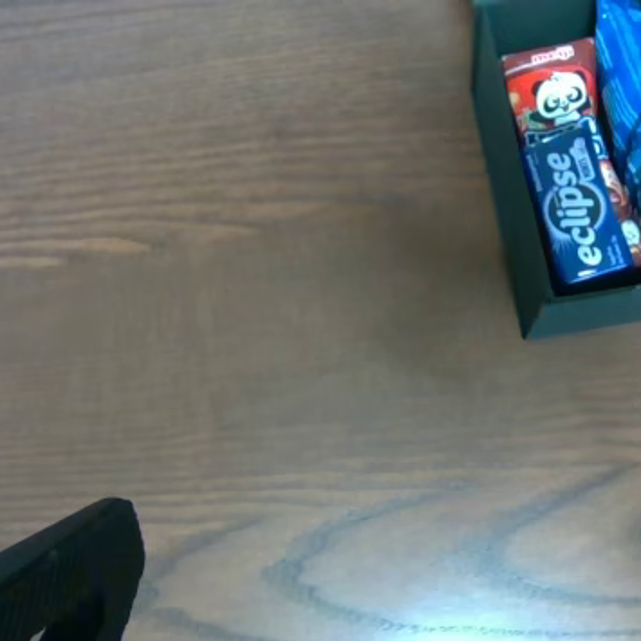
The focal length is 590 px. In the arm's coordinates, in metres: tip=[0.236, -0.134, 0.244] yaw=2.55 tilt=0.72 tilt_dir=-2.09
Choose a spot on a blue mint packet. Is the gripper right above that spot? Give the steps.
Blue mint packet: at (640, 73)
Going straight down, the gripper lands at: (426, 498)
Offset right in the image ≈ 0.117 m
Offset up in the image ≈ 0.227 m
Image right, in the arm's axes = (cos(yaw), sin(yaw)) = (cos(2.55), sin(2.55)) = (-0.830, 0.558)
Image up, in the arm's axes = (-sin(yaw), cos(yaw)) = (-0.558, -0.830)
Move = offset right × image right + offset up × image up = 0.117 × (-0.830, 0.558) + 0.227 × (-0.558, -0.830) = (-0.224, -0.123) m
Goal = tip + move = (0.236, -0.134) + (-0.224, -0.123) = (0.012, -0.257) m
Distance to move = √((-0.224)² + (-0.123)²) = 0.256 m
Lined up (within 0.02 m)? 0.256 ≥ 0.02, so no
